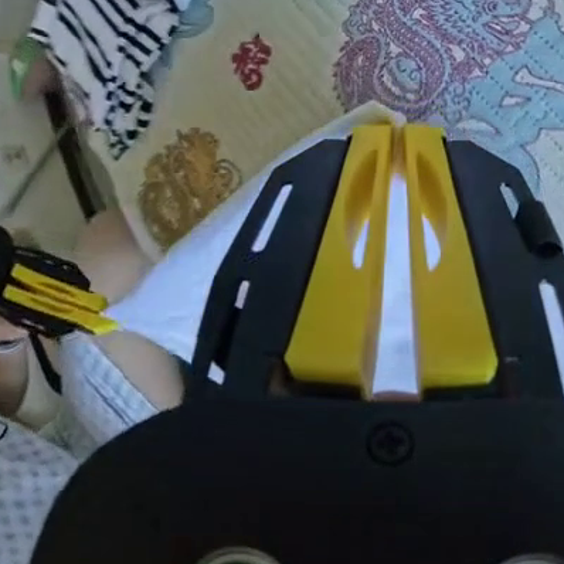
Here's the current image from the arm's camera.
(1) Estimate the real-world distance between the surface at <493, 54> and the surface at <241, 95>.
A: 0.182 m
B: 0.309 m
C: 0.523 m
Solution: A
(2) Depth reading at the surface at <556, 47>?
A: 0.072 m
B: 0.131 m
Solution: B
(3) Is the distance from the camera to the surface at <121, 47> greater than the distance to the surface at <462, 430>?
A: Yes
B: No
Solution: A
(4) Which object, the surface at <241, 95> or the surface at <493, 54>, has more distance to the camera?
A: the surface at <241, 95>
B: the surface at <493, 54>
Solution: A
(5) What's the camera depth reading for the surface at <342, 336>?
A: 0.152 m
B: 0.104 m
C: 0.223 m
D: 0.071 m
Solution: D
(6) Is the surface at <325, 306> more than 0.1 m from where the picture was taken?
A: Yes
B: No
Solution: B
